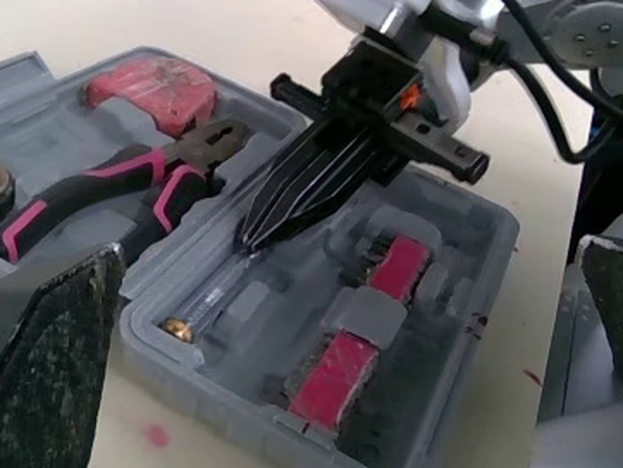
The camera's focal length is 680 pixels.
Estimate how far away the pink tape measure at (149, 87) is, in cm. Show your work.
Physical size ≈ 6.1 cm
Endpoints: (104, 71), (212, 111)
Size in pixels = √((212 − 104)² + (111 − 71)²) = 115 px
Depth = focal length × physical size / size in pixels = 680 × 6.1 / 115 = 36.1 cm
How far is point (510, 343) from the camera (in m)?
0.29
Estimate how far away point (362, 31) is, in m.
0.27
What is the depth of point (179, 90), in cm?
36.0
